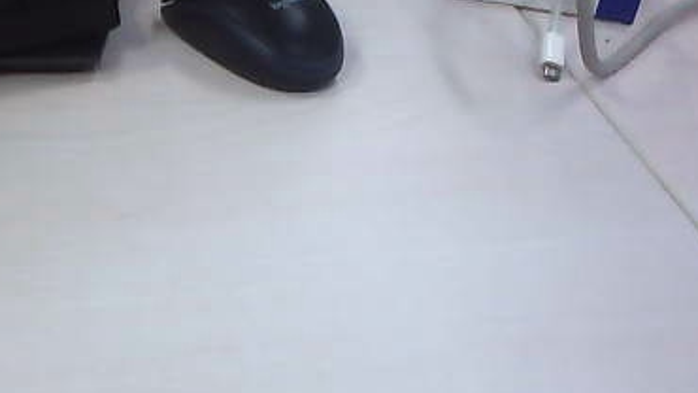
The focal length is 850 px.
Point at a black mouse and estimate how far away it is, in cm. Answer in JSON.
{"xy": [259, 21], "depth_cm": 40.7}
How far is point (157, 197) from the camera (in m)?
0.34
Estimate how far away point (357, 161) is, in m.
0.36
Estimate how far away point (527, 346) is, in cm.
28.1
